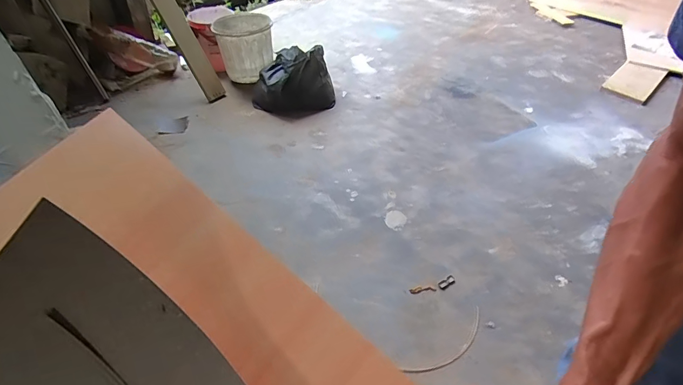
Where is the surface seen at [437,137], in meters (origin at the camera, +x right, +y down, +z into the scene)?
(0.307, -0.175, 1.272)

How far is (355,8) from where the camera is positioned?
2035 mm

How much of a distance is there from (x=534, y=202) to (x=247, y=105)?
0.95 metres

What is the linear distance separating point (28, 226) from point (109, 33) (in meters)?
1.33

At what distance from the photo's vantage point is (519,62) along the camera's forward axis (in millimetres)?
1647

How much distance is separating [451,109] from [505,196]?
0.41 meters

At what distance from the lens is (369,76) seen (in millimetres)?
1514

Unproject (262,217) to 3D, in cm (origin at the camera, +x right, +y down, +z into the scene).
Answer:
(-19.4, 6.2, 98.3)

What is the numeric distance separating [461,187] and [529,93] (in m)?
0.64

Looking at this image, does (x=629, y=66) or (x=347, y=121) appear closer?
(x=347, y=121)

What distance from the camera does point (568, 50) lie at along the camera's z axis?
173.3 cm

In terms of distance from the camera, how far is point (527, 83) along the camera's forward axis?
1.54 m

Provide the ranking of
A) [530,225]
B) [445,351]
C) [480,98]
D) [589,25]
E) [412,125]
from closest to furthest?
[445,351]
[530,225]
[412,125]
[480,98]
[589,25]

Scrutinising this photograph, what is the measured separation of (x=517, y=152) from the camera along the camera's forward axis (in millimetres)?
1235

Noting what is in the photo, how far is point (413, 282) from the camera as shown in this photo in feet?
2.88

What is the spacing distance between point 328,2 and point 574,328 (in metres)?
1.82

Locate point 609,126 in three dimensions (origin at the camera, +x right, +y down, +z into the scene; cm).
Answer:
(92.8, -22.7, 138.0)

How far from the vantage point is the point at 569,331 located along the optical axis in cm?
80.1

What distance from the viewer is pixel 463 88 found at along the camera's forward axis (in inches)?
59.20

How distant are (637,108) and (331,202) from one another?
120.6 centimetres

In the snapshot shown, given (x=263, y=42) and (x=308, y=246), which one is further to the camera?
(x=263, y=42)

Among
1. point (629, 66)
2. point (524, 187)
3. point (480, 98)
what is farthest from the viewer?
point (629, 66)

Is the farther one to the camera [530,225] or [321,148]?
[321,148]
